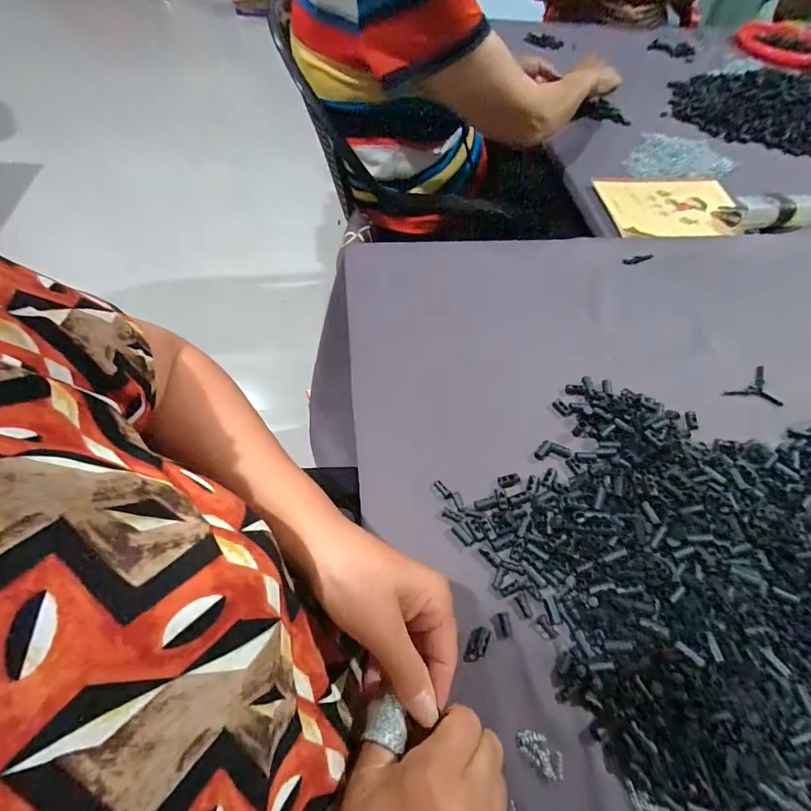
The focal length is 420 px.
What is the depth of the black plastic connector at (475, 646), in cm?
30.2
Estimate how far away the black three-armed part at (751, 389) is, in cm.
44.1
